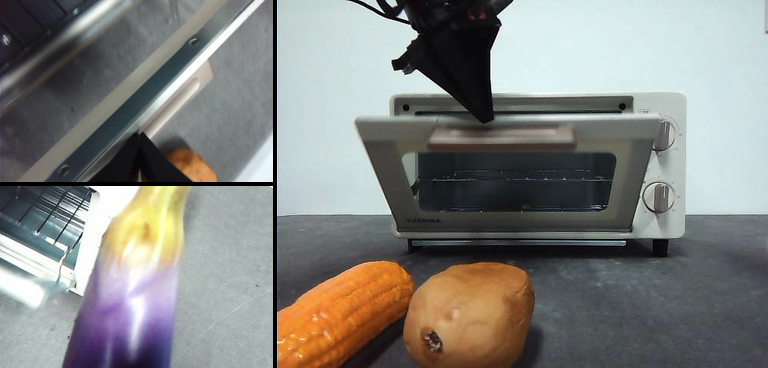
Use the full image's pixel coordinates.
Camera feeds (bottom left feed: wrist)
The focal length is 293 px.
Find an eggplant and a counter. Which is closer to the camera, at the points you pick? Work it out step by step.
Eggplant: pixel (123, 354), depth ≈ 8.9 cm
Counter: pixel (247, 321), depth ≈ 48.8 cm
Compare the depths: 8.9 < 48.8
Closer: eggplant
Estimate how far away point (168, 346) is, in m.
0.096
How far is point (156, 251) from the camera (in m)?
0.089
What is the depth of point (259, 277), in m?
0.538
